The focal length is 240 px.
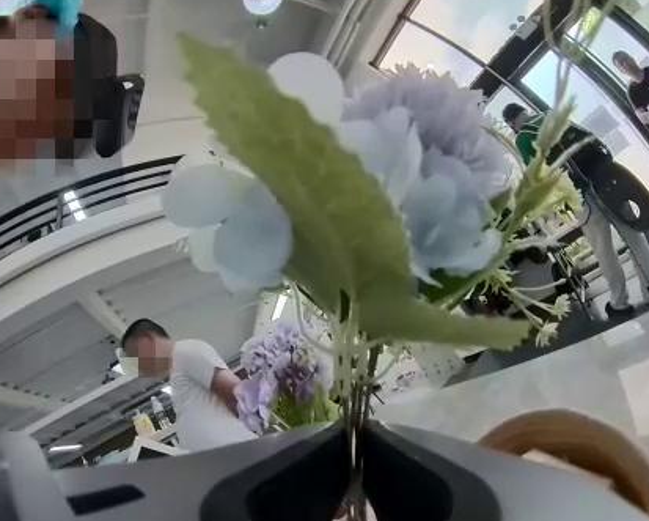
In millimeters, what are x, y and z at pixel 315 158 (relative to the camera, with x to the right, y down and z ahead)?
(-3, -33, 75)

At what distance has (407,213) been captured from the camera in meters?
0.089

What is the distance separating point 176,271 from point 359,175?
2785mm

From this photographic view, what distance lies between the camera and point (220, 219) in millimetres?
87

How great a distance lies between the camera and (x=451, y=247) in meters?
0.089

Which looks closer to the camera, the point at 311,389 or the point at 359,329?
the point at 359,329

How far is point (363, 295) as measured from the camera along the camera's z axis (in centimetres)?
9.0

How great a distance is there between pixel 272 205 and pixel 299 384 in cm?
19.1

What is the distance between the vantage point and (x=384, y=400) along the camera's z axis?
415.2 cm

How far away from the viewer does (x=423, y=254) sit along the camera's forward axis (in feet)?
0.300

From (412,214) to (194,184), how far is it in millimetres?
83

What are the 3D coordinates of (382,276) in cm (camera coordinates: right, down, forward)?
(2.1, 0.6, 8.6)

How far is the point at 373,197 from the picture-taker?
0.077 meters

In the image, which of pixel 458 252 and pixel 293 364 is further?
pixel 293 364

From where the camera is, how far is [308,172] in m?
0.077

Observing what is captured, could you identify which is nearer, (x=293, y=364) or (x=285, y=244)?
(x=285, y=244)
